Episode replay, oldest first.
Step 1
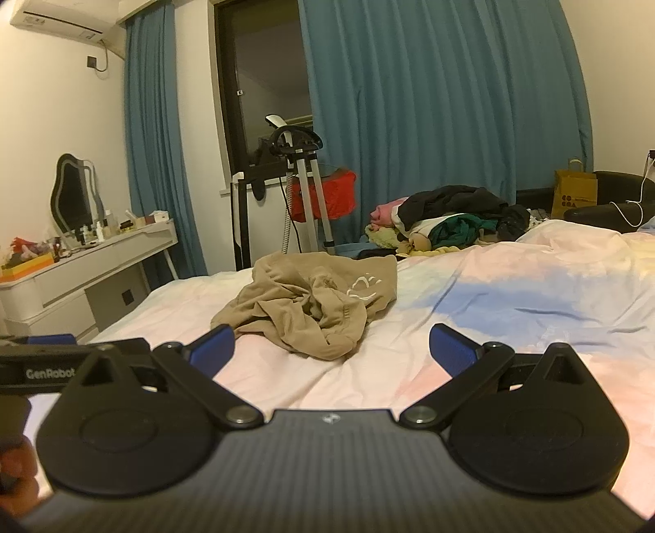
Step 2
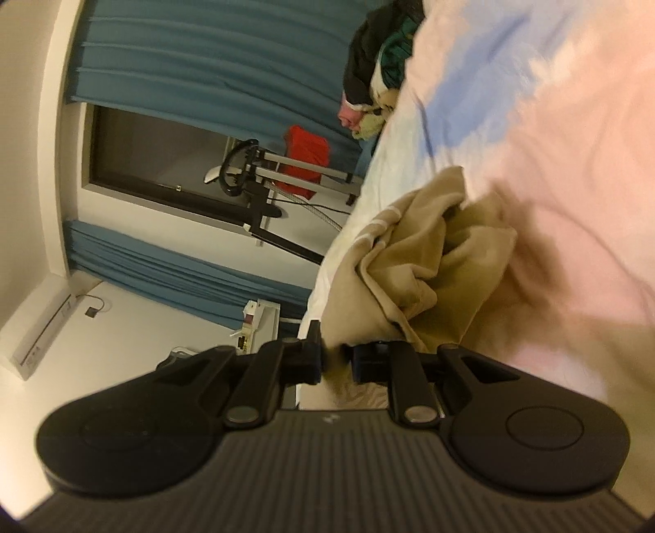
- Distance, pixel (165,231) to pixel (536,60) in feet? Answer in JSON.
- {"estimate_ft": 7.4}
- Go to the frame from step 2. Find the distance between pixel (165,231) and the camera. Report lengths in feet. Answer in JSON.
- {"estimate_ft": 6.4}
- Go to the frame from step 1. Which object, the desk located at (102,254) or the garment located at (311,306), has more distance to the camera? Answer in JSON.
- {"estimate": "desk"}
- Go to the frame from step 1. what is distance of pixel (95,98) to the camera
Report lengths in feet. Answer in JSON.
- {"estimate_ft": 4.6}
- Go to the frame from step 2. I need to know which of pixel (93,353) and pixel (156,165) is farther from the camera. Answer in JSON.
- {"estimate": "pixel (156,165)"}
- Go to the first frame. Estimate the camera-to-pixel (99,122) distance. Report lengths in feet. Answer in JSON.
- {"estimate_ft": 4.8}
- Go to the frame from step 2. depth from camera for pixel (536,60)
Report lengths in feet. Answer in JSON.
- {"estimate_ft": 0.7}
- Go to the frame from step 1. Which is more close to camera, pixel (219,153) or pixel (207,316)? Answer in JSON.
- {"estimate": "pixel (207,316)"}
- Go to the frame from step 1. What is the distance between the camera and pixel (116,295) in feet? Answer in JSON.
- {"estimate_ft": 5.3}
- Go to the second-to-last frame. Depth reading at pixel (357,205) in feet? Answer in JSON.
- {"estimate_ft": 5.4}
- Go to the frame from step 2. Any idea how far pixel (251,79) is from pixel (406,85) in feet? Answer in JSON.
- {"estimate_ft": 3.9}
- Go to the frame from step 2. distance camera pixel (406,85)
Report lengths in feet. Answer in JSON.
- {"estimate_ft": 1.8}
